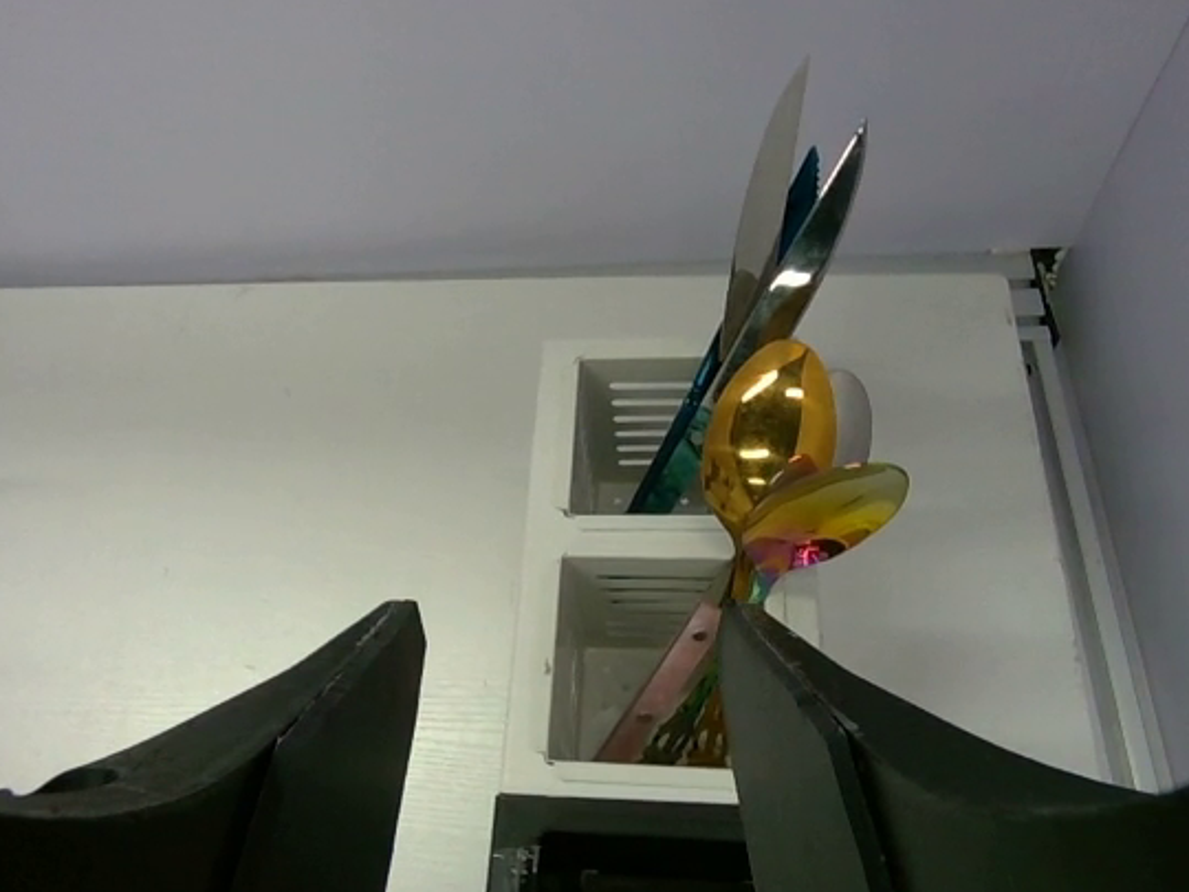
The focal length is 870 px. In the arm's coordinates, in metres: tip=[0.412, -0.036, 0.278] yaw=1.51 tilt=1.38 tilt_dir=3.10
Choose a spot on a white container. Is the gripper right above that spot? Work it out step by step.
White container: pixel (540, 549)
Spot straight below the gripper: (619, 798)
Gap right in the picture ≈ -0.027 m
Gap up in the picture ≈ 0.089 m
Picture right, in the arm's axes = (cos(yaw), sin(yaw)) = (cos(1.51), sin(1.51)) = (0.061, 0.998)
Picture up, in the arm's axes = (-sin(yaw), cos(yaw)) = (-0.998, 0.061)
Move = gap right · picture right + gap up · picture up = -0.027 · (0.061, 0.998) + 0.089 · (-0.998, 0.061) = (-0.090, -0.022) m
New position = tip + move = (0.412, -0.036) + (-0.090, -0.022) = (0.322, -0.058) m
Length of the move = √((-0.090)² + (-0.022)²) = 0.093 m
Lined up (within 0.02 m)? 0.093 ≥ 0.02, so no
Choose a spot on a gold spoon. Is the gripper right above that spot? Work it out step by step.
Gold spoon: pixel (771, 428)
Spot straight below the gripper: (619, 798)
Gap right in the picture ≈ 0.056 m
Gap up in the picture ≈ 0.112 m
Picture right, in the arm's axes = (cos(yaw), sin(yaw)) = (cos(1.51), sin(1.51)) = (0.061, 0.998)
Picture up, in the arm's axes = (-sin(yaw), cos(yaw)) = (-0.998, 0.061)
Move = gap right · picture right + gap up · picture up = 0.056 · (0.061, 0.998) + 0.112 · (-0.998, 0.061) = (-0.108, 0.063) m
New position = tip + move = (0.412, -0.036) + (-0.108, 0.063) = (0.304, 0.027) m
Length of the move = √((-0.108)² + 0.063²) = 0.125 m
Lined up (within 0.02 m)? 0.125 ≥ 0.02, so no
